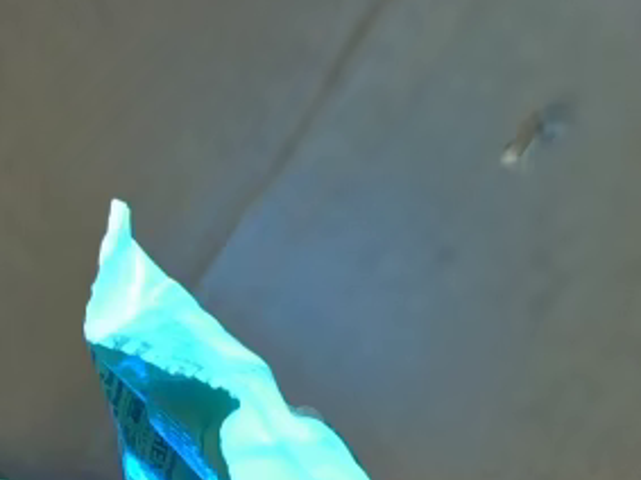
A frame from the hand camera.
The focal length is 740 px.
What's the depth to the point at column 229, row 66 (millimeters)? I'd estimate 185 mm.
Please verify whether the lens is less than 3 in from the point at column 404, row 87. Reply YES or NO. NO
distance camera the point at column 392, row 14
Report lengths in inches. That's 6.5 in.
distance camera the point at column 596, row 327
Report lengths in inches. Estimated at 7.2 in.
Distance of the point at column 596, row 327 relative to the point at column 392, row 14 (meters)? Close to 0.091 m.
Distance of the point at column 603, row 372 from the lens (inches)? Looks like 7.4 in.
